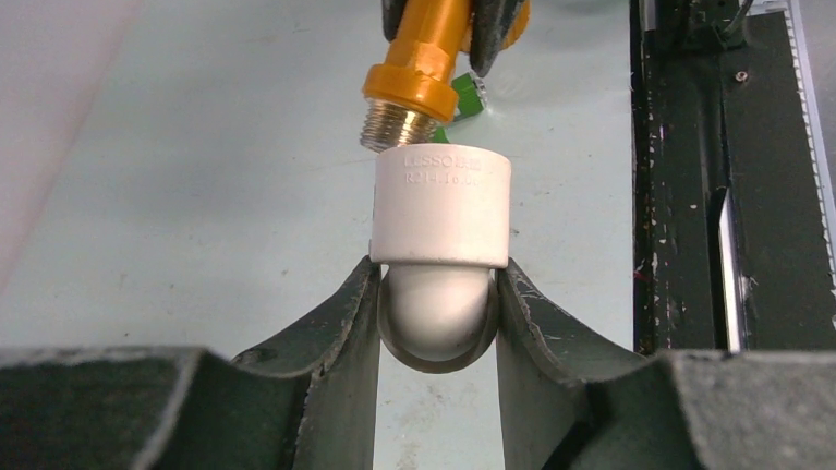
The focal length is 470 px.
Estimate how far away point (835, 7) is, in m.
0.41
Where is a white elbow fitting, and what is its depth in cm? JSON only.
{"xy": [441, 197], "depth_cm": 11.2}
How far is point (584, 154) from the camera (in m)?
0.42
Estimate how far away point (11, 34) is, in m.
0.58
